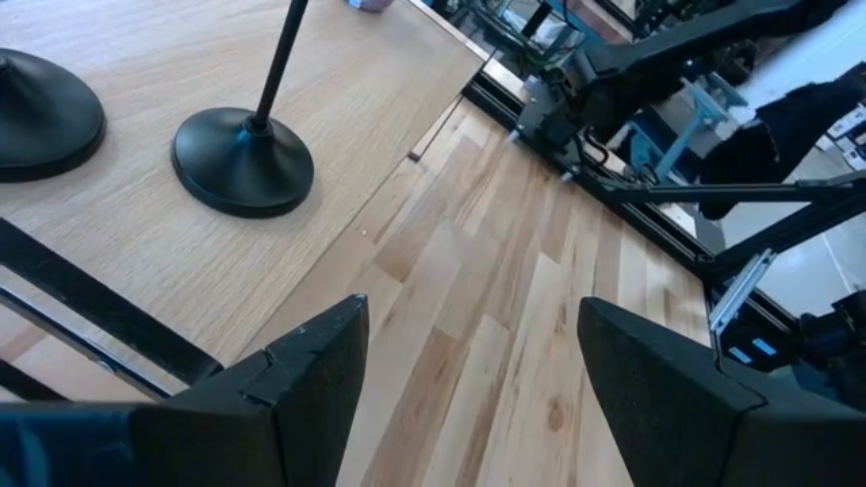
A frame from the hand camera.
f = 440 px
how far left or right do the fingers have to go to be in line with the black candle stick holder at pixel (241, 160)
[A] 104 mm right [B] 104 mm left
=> [B] 104 mm left
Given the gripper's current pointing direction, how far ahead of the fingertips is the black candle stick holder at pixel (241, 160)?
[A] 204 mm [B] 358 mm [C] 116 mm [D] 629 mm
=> [C] 116 mm
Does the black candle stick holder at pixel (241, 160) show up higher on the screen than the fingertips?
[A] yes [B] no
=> [A] yes
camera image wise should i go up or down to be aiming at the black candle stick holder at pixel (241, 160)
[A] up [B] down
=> [A] up
